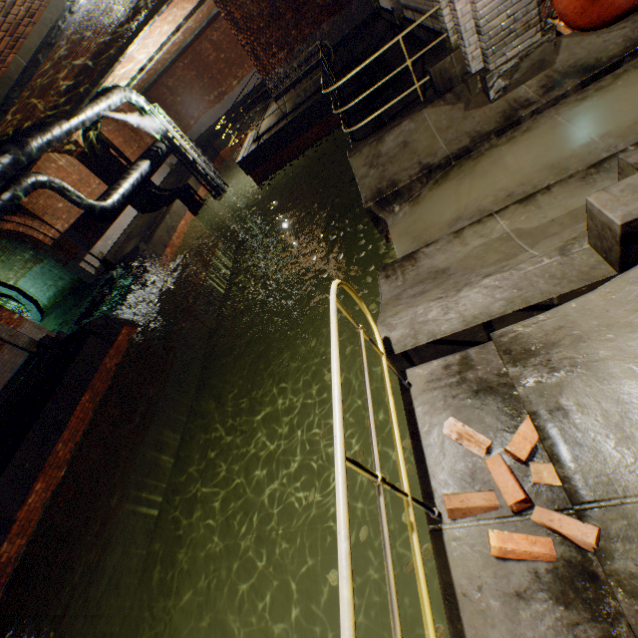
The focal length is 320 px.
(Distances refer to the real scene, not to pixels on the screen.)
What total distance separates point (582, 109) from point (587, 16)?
2.24 metres

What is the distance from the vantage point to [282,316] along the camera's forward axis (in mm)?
14484

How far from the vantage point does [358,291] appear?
12266 mm

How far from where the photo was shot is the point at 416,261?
384 centimetres

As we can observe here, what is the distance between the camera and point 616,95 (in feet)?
12.4

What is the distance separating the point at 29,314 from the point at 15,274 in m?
2.88

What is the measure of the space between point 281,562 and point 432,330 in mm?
8158

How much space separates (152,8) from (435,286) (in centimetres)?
1059

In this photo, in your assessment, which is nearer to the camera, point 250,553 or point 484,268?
point 484,268

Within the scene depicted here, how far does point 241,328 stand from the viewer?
1505 cm

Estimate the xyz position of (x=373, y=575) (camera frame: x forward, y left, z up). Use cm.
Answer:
(671, -114, -540)

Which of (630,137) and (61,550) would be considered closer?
(630,137)

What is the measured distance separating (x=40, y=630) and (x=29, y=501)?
2724 millimetres

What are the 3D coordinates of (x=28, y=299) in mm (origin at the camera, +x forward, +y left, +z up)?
(15328, 13963, 934)

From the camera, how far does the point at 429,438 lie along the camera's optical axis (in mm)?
2492

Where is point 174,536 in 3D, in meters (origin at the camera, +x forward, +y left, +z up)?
(9.56, 4.32, -6.53)

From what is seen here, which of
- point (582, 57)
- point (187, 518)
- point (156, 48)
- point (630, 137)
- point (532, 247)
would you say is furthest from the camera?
point (156, 48)

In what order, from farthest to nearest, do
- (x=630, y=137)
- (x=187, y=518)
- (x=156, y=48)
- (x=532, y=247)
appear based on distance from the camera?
(x=156, y=48)
(x=187, y=518)
(x=630, y=137)
(x=532, y=247)

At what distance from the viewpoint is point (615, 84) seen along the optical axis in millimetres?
3885

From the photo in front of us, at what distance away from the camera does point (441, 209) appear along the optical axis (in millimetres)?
4527

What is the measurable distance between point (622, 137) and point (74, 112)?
13326 mm

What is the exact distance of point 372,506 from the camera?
24.4ft

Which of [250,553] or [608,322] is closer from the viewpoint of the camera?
[608,322]
